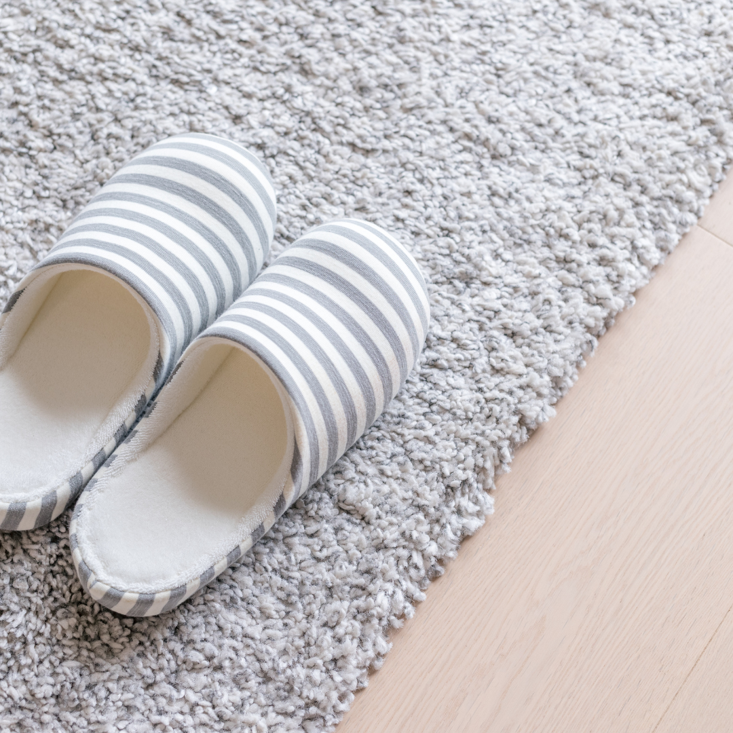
**How wide does the hand have to open to take the striped slipper at (251,416), in meters? Number only.**
0.094

**The striped slipper at (251,416) — how long is it, in meters? Number only.**
0.245

